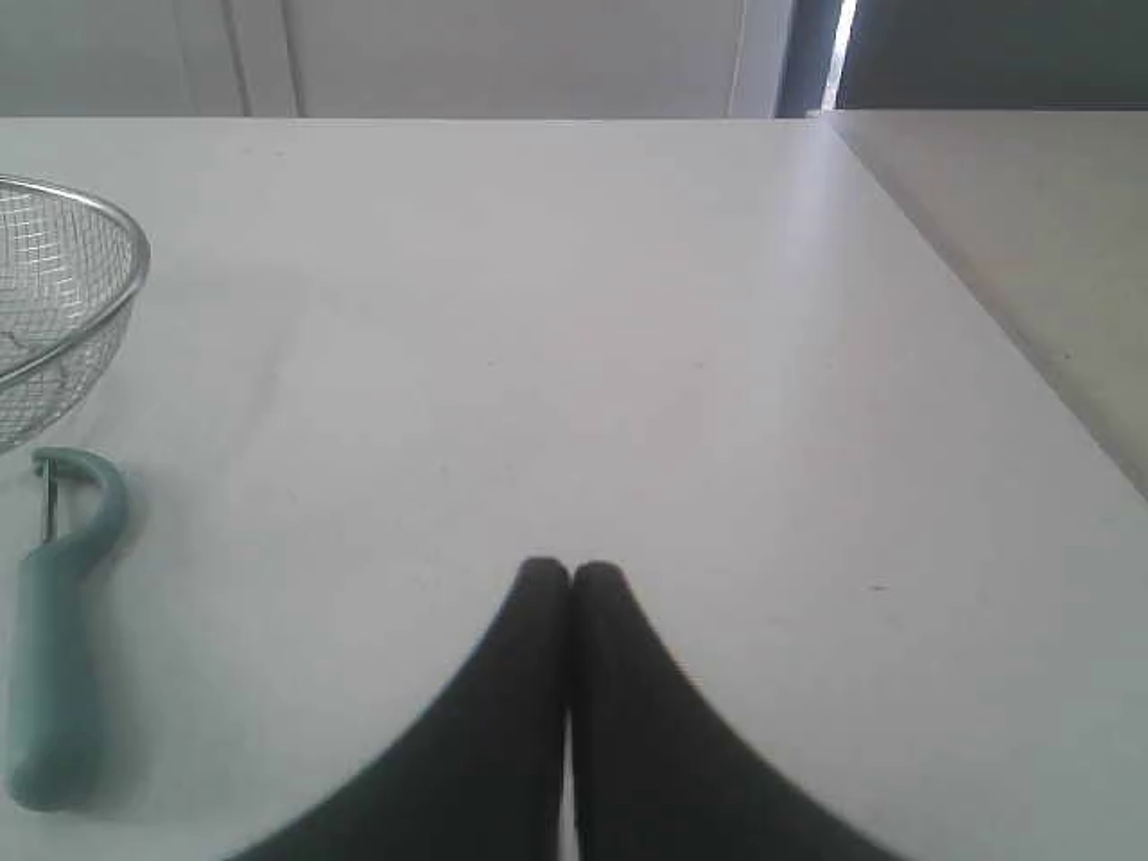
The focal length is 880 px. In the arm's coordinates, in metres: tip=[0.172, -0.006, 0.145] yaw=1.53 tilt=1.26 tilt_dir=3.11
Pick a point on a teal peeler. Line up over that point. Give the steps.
Teal peeler: at (54, 713)
Spot straight below the gripper: below the image
Offset right in the image ≈ -0.151 m
Offset up in the image ≈ 0.071 m
Image right, in the arm's axes = (cos(yaw), sin(yaw)) = (cos(1.53), sin(1.53)) = (0.041, 0.999)
Image up, in the arm's axes = (-sin(yaw), cos(yaw)) = (-0.999, 0.041)
Move = offset right × image right + offset up × image up = -0.151 × (0.041, 0.999) + 0.071 × (-0.999, 0.041) = (-0.077, -0.148) m
New position = tip + move = (0.172, -0.006) + (-0.077, -0.148) = (0.095, -0.154) m
Distance to move = √((-0.077)² + (-0.148)²) = 0.167 m
Already lined up (within 0.02 m)? 0.167 ≥ 0.02, so no
